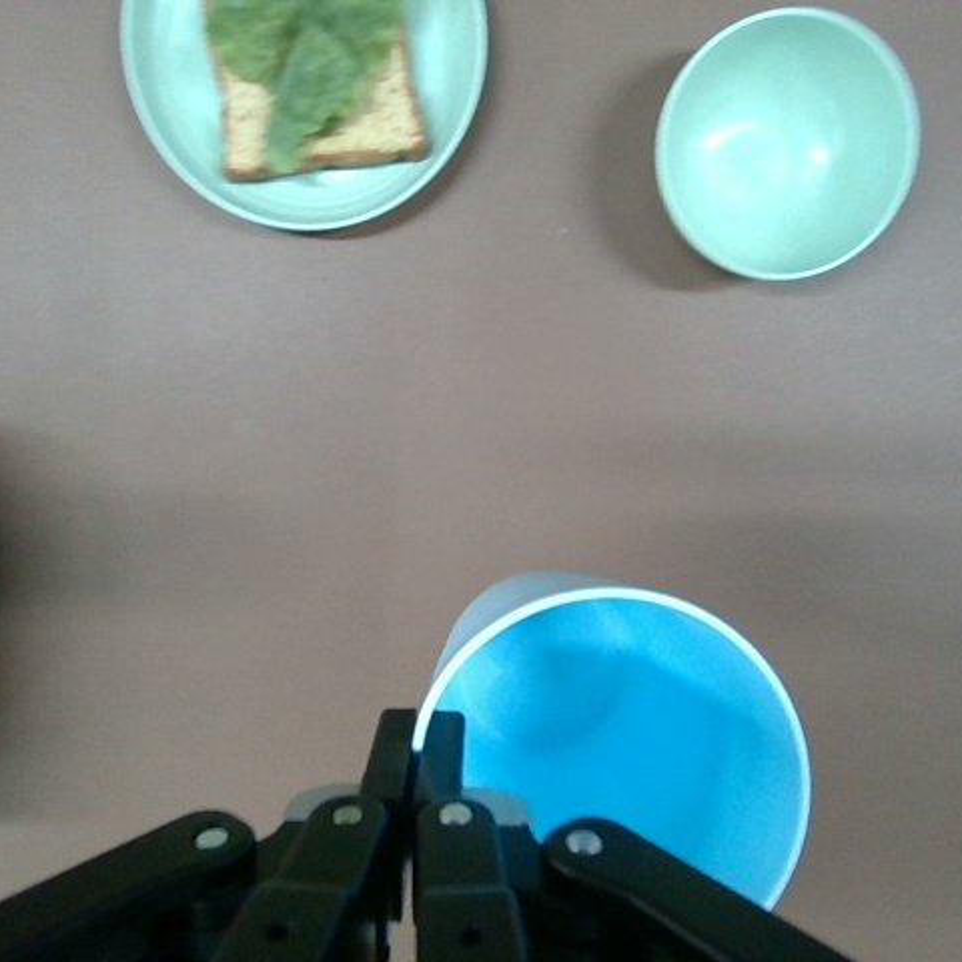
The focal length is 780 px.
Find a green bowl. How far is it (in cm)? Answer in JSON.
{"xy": [790, 129], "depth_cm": 44.1}
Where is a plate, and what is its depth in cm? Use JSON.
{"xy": [171, 81], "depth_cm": 43.8}
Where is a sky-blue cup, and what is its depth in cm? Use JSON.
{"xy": [616, 702], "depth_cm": 22.1}
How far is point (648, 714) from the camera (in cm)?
20.7
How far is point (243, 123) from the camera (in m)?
0.431
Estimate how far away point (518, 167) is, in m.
0.456
